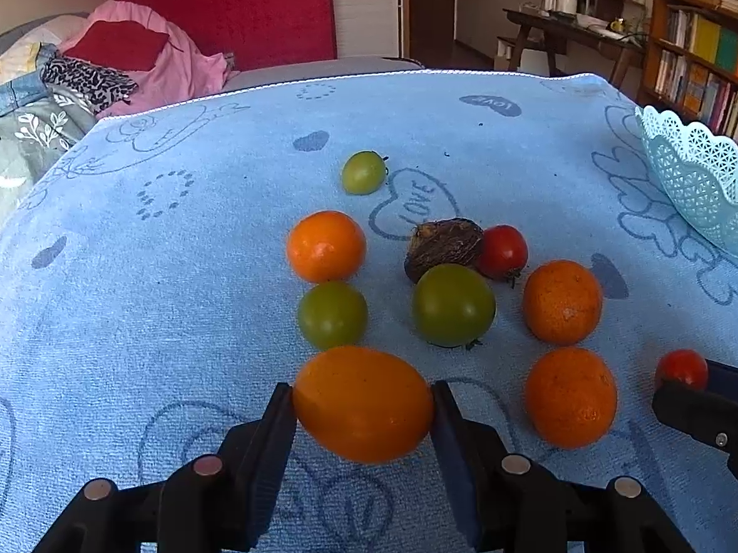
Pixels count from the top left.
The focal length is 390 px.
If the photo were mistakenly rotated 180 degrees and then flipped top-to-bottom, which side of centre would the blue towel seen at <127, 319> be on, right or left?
right

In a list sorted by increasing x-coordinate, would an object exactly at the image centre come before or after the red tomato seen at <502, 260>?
before

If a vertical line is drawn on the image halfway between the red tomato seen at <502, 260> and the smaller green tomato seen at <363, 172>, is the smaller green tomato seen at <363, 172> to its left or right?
left

